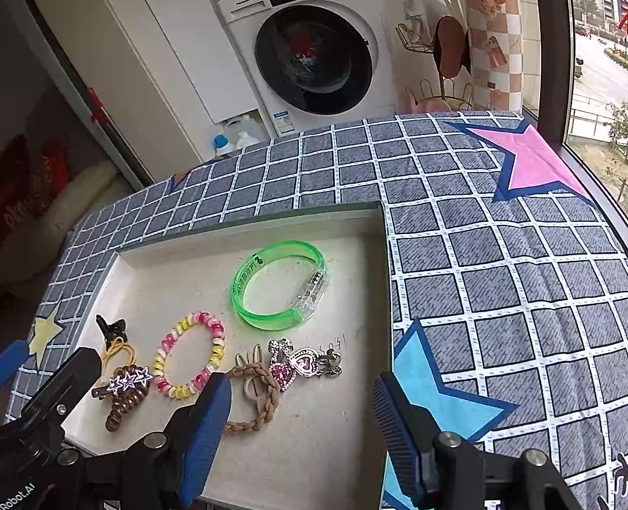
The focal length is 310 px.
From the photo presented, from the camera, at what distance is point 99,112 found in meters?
0.877

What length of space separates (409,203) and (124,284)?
0.311 meters

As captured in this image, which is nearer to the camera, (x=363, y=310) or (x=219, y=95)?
(x=363, y=310)

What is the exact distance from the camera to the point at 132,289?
301 millimetres

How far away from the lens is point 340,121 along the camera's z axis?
1293mm

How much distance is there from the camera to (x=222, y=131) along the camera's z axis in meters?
1.406

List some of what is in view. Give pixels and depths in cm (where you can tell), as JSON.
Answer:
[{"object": "star hair clip", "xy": [129, 378], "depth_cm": 20.0}, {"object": "braided brown tie", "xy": [253, 393]}, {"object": "pink heart brooch", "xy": [298, 362], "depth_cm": 18.5}, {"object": "grey checked cloth", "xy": [512, 284], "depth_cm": 18.8}, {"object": "green bangle", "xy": [278, 284]}, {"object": "shallow white tray", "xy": [376, 360], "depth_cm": 18.2}]

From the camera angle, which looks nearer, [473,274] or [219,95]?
[473,274]

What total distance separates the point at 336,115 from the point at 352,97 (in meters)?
0.198

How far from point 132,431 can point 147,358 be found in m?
0.066

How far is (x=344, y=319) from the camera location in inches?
8.15

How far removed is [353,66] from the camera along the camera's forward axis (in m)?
0.983

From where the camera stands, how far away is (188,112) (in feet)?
3.766

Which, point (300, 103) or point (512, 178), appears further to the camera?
point (300, 103)

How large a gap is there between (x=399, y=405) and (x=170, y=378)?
194 mm

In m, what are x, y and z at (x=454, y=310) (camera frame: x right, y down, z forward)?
(0.095, 0.034, 0.192)

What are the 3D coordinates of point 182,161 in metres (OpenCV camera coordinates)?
(-0.515, -0.390, 1.133)

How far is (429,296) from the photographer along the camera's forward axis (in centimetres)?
20.4
